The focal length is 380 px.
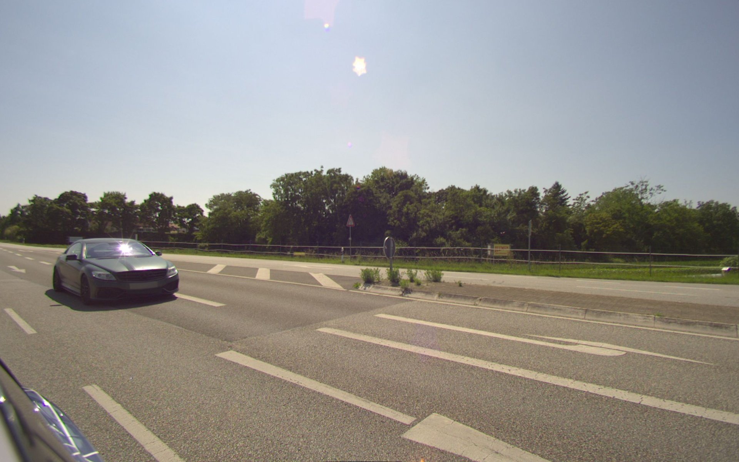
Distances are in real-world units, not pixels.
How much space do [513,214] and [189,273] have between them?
53032 millimetres

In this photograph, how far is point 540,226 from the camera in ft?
226

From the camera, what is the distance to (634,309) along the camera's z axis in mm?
6772

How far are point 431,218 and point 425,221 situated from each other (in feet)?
12.4

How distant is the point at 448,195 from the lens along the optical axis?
2723 inches

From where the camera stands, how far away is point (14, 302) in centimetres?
862

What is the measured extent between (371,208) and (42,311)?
5529 cm

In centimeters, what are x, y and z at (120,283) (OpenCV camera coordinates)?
(-602, 129, 949)

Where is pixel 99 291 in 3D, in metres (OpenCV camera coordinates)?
(-6.26, 1.43, 9.09)

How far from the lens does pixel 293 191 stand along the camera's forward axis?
210 ft

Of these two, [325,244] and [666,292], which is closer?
[666,292]

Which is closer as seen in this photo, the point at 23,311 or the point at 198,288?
the point at 23,311

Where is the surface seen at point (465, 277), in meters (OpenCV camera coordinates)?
(4.23, 1.92, 16.03)

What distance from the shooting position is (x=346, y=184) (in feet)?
224

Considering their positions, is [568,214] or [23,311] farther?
[568,214]

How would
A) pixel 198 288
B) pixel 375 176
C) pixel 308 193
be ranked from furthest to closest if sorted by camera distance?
pixel 375 176, pixel 308 193, pixel 198 288

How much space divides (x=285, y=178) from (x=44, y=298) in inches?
2357

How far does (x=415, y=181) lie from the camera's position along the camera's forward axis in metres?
75.6

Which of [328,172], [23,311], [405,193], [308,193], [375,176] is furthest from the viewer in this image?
[375,176]

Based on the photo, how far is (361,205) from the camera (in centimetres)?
6120

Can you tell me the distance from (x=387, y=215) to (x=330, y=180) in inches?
501

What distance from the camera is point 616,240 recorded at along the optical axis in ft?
214

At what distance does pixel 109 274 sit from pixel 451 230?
55.5m
